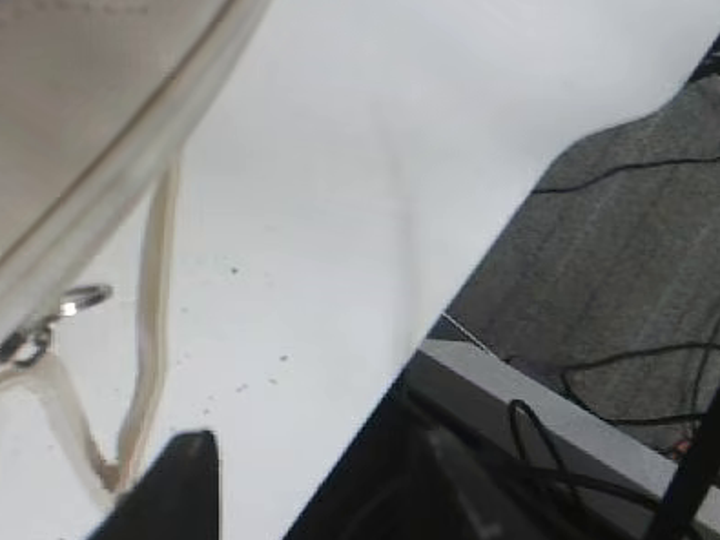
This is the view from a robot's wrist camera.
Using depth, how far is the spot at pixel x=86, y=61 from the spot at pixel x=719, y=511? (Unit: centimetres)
38.1

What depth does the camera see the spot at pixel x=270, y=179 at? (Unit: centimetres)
29.2

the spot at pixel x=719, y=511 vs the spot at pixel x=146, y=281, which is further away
spot at pixel x=719, y=511

